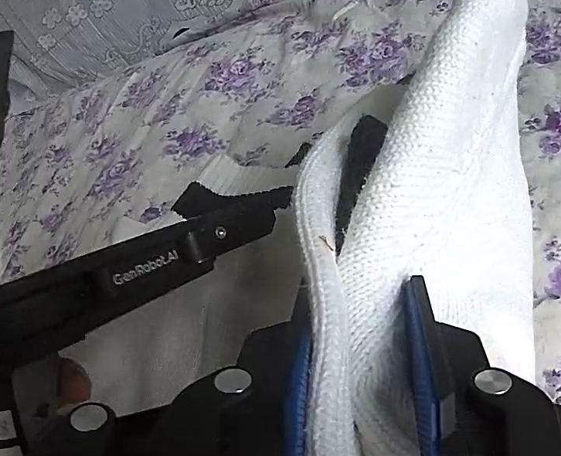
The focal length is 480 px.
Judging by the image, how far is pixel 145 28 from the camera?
709 millimetres

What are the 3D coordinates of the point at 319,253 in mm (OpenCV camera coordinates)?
(9, 6, 117)

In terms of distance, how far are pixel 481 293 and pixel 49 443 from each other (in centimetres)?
11.2

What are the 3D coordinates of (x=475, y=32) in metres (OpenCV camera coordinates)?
(0.060, -0.061, 0.131)

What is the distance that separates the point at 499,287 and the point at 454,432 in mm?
67

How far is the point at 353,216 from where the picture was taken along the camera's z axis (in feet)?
0.40

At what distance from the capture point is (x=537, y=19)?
29.5 centimetres

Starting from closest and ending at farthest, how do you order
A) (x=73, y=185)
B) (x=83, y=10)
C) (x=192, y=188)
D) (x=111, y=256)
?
1. (x=111, y=256)
2. (x=192, y=188)
3. (x=73, y=185)
4. (x=83, y=10)

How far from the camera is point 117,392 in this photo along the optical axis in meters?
0.24

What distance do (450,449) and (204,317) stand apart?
179 millimetres

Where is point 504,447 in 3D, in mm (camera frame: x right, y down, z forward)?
(33, 36, 63)

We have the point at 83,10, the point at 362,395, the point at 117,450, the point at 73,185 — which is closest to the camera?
the point at 117,450

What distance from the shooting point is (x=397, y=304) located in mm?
112

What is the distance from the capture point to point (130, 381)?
0.786 feet

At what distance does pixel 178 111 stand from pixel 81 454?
42.4 centimetres

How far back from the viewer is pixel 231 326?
0.22m

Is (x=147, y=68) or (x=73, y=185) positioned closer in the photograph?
(x=73, y=185)

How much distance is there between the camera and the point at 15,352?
111 mm

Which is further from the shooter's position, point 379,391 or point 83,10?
point 83,10

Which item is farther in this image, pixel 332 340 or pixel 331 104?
pixel 331 104

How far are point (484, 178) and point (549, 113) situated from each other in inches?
6.29

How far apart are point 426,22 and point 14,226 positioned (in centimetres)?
48.9

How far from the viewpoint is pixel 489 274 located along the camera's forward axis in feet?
0.42
